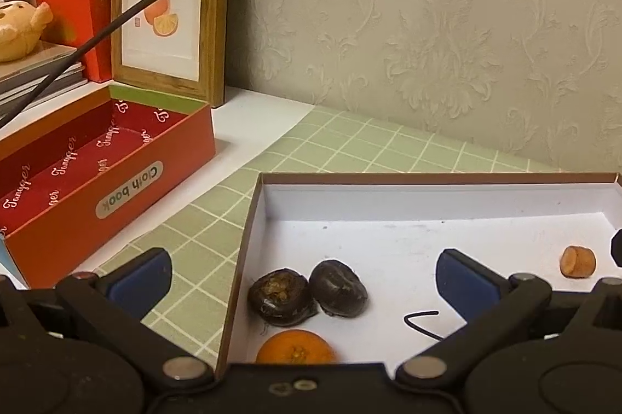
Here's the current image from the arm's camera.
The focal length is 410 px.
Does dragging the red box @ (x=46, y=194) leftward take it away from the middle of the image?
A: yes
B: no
A
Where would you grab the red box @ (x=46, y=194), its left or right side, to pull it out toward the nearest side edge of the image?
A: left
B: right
A
